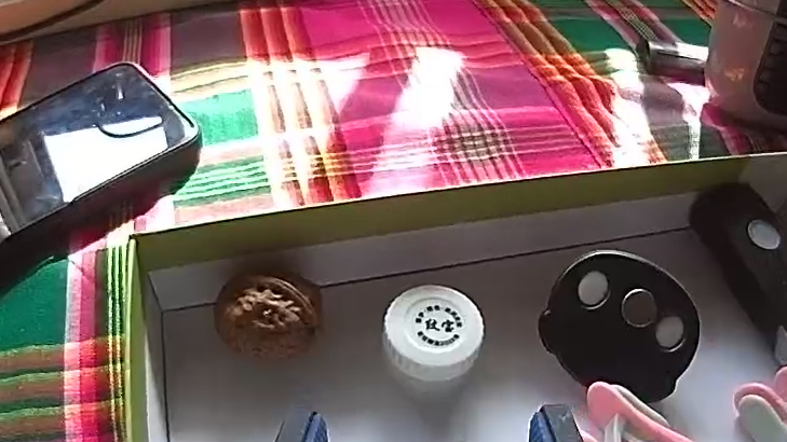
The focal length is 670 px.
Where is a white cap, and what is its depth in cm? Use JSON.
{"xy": [434, 330], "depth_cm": 17.7}
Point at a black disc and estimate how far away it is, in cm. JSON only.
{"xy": [623, 319], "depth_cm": 18.6}
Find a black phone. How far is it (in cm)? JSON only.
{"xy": [5, 198], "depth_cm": 20.6}
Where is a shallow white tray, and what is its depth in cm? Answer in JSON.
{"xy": [405, 231], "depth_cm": 19.6}
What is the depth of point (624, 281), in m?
0.189
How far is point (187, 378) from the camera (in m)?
0.179
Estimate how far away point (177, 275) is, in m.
0.182
